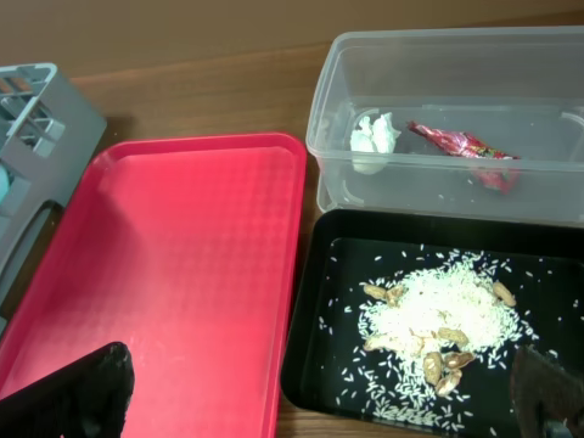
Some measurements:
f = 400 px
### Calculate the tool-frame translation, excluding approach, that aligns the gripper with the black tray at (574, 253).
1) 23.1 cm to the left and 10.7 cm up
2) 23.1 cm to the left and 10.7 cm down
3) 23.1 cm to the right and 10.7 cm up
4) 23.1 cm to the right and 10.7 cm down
4

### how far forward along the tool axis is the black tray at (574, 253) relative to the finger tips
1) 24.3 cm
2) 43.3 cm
1

